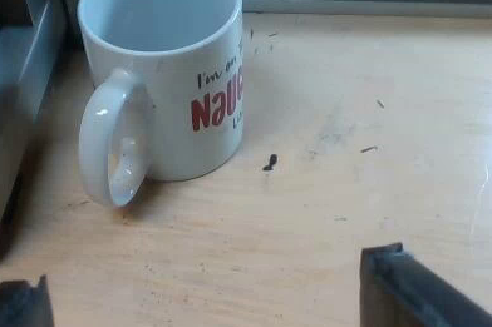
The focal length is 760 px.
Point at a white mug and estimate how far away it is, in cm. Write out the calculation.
Pixel: (161, 15)
Edges: (95, 80), (242, 79)
Size in pixels = √((242 − 95)² + (80 − 79)²) = 147 px
Physical size ≈ 7.6 cm
Distance from the camera = focal length × physical size / size in pixels = 760 × 7.6 / 147 = 39.3 cm
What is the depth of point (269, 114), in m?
0.451
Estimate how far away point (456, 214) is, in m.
0.395
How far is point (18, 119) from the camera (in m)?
0.406
